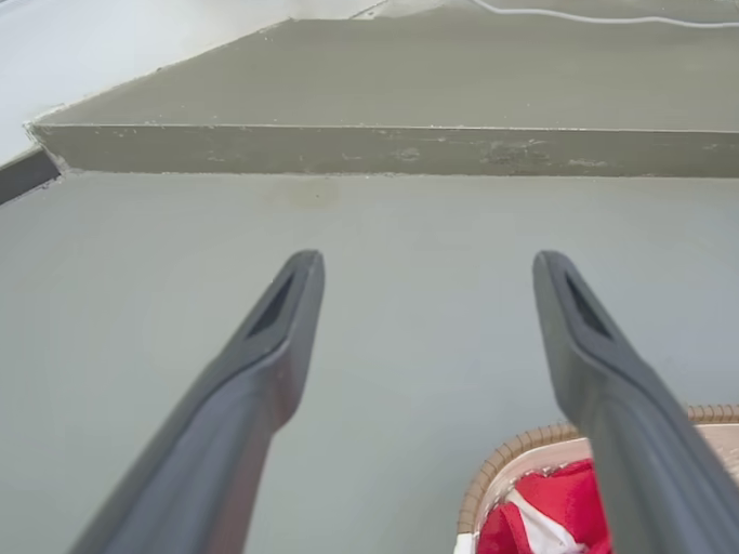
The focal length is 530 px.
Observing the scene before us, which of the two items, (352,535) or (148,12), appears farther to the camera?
(148,12)

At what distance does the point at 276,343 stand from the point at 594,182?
0.627m

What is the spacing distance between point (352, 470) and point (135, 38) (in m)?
0.565

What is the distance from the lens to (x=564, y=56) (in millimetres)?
668

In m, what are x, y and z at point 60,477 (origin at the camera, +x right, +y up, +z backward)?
(-0.264, -0.172, -0.476)

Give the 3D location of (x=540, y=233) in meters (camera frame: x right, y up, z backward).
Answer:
(0.195, 0.050, -0.586)

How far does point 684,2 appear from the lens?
74.3 cm

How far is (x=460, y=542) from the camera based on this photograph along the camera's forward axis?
29.3cm

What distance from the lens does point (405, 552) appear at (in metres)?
0.419

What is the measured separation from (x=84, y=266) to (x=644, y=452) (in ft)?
2.128

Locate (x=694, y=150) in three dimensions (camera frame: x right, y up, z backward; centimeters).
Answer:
(38.5, 14.9, -58.6)

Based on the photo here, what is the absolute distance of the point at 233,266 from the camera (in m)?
0.593

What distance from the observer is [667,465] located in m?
0.061

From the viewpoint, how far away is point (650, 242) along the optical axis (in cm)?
56.8

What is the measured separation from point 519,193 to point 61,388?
0.527 metres

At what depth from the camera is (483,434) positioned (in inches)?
18.28

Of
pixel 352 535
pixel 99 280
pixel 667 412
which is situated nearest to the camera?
pixel 667 412

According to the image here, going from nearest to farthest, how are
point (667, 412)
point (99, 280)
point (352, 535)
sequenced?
point (667, 412) → point (352, 535) → point (99, 280)

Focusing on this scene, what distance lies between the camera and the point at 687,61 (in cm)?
64.7

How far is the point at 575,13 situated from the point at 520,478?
68.3 cm

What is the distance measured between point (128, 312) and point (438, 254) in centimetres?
33.2

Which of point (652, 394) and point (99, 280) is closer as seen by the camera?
point (652, 394)

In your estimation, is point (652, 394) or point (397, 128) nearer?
point (652, 394)
